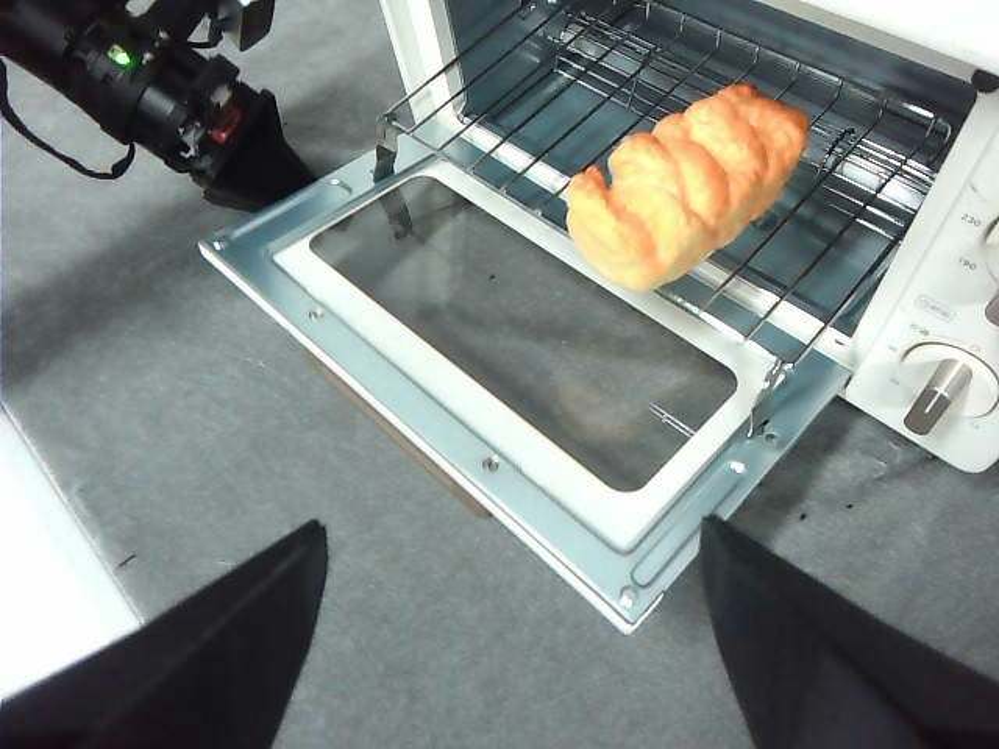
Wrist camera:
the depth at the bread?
About 28.2 centimetres.
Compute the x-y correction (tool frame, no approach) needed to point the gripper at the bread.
7.3 centimetres right / 4.2 centimetres up.
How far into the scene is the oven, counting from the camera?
About 37.2 centimetres.
